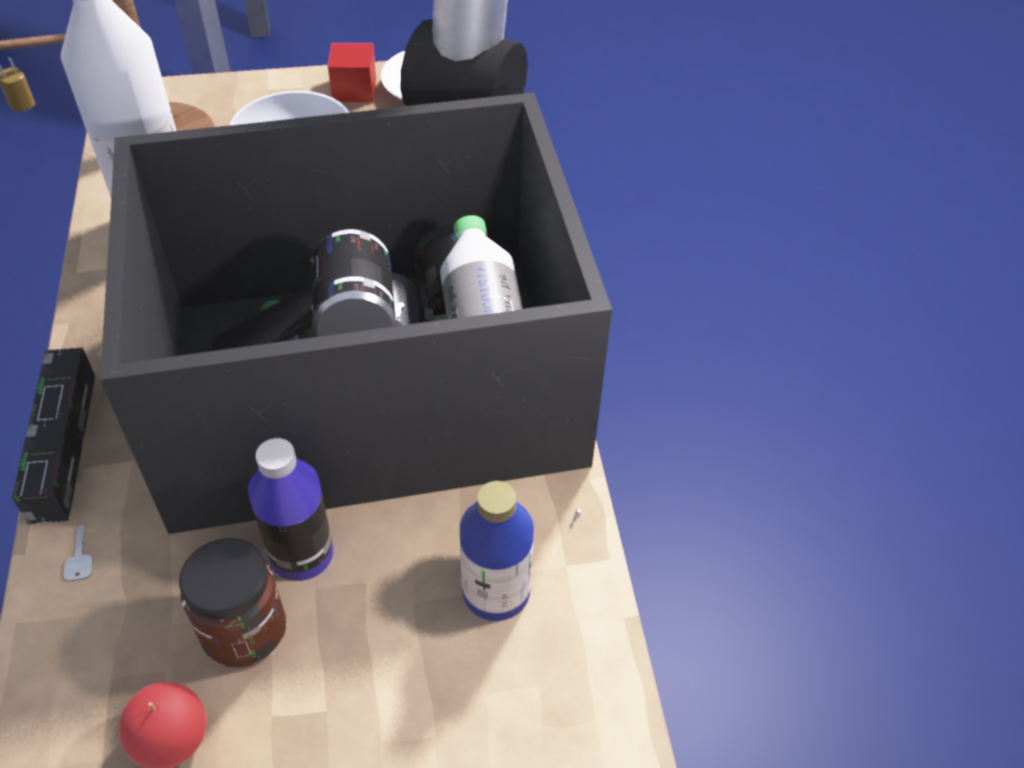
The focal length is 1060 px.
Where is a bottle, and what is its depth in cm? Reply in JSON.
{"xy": [290, 512], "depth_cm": 86.0}
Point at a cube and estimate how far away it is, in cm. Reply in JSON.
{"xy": [352, 72], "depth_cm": 135.9}
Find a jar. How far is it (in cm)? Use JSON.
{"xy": [232, 602], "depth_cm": 81.8}
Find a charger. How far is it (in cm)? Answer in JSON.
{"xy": [15, 89], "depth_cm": 115.3}
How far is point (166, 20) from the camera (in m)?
3.192
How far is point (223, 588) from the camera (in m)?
0.826
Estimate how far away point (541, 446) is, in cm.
98.1
